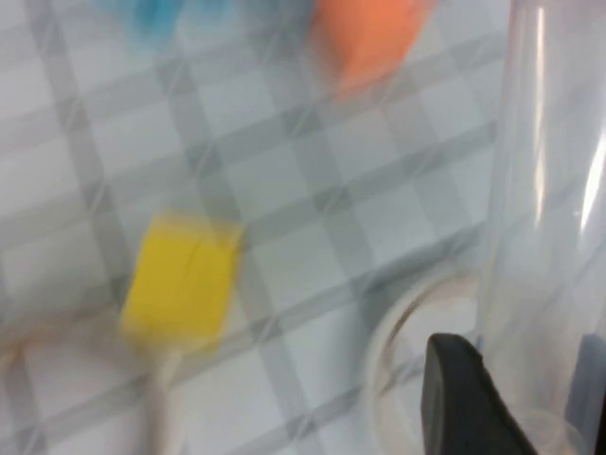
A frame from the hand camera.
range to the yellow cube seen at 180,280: 21 centimetres
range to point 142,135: 27 centimetres
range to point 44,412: 23 centimetres
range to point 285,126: 28 centimetres
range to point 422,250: 27 centimetres
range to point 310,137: 28 centimetres
